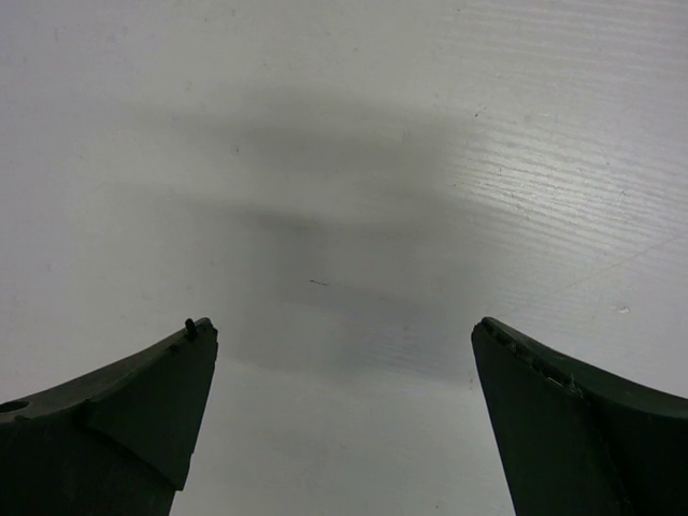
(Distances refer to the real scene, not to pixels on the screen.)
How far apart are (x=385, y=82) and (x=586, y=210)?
0.112 meters

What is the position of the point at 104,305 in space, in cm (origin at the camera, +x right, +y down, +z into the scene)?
(-15.0, 2.8, 25.7)

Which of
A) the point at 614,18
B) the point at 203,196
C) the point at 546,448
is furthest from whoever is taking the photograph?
the point at 203,196

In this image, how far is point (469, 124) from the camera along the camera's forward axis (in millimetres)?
198

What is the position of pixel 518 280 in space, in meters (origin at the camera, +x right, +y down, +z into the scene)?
(0.084, 0.009, 0.208)

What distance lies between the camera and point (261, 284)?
23.4 centimetres

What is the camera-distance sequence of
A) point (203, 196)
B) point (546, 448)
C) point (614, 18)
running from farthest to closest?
1. point (203, 196)
2. point (614, 18)
3. point (546, 448)

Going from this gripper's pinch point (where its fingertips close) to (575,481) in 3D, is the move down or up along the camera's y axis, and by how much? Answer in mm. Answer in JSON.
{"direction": "down", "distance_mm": 20}

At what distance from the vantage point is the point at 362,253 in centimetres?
22.0

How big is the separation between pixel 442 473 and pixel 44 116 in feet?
0.998

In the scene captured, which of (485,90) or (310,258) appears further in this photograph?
(310,258)

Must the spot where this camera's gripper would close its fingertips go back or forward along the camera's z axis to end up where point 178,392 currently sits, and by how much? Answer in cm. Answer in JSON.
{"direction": "back", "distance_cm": 3.4}

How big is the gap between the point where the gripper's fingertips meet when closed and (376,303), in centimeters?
7.8

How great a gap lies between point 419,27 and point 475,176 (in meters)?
0.074

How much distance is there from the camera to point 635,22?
0.178 metres

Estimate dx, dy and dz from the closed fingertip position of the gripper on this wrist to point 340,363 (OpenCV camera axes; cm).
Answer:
(-0.3, 3.4, 8.7)

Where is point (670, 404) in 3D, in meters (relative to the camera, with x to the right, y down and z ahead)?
(0.055, 0.025, 0.072)

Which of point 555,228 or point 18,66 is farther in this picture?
point 18,66

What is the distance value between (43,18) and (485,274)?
0.271 meters

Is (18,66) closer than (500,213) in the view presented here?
No

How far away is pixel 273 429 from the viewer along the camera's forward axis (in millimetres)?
253

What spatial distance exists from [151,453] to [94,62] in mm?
219

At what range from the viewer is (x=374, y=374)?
233mm

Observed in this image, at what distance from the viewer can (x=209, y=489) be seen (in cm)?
27.2

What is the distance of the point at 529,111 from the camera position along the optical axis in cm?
19.2

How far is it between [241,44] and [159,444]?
0.613 ft

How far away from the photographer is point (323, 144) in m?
0.212
